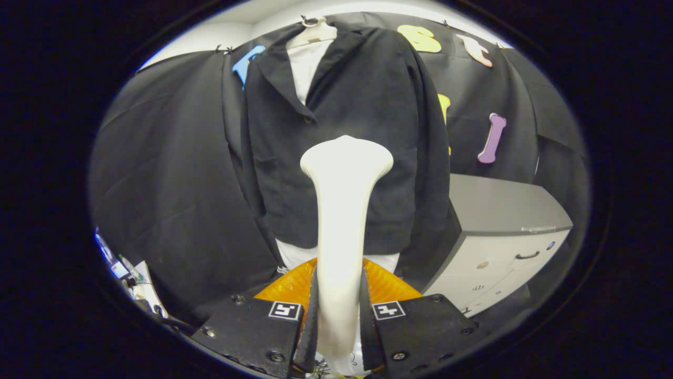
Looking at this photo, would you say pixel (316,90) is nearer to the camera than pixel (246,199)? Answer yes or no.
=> Yes
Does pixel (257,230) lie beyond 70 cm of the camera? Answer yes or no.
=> Yes
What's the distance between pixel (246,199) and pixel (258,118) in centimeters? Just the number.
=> 80.9
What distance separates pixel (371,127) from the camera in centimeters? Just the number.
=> 26.5
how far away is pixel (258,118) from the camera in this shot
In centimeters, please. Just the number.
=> 31.2
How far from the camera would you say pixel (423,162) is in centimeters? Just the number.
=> 28.9
